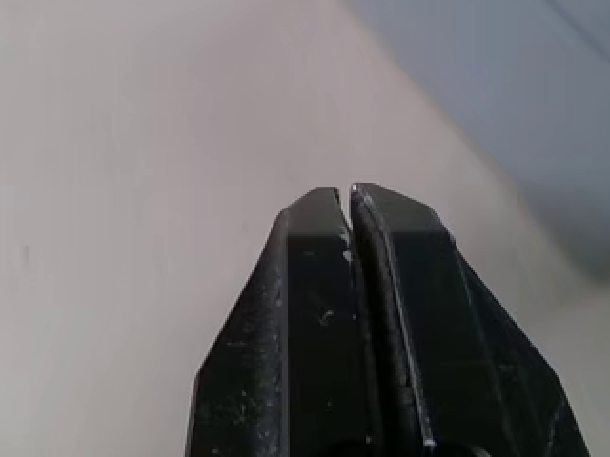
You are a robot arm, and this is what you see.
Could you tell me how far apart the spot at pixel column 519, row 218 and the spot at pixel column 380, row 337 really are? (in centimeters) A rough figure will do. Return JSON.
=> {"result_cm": 6}
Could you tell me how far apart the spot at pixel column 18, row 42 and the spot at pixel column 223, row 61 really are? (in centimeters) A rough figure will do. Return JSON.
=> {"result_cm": 4}
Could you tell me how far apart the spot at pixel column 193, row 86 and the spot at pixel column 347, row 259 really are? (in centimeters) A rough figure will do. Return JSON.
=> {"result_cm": 6}
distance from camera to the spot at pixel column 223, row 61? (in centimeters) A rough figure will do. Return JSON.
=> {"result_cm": 12}
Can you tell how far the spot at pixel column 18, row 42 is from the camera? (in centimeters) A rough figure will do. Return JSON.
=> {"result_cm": 13}
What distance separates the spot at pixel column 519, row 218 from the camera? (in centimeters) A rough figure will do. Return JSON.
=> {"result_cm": 12}
